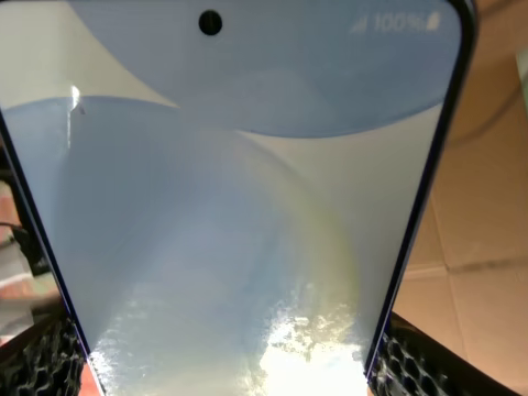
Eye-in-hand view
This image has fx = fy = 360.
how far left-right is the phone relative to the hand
Left by 0.1 centimetres.
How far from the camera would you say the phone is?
5.9 centimetres.
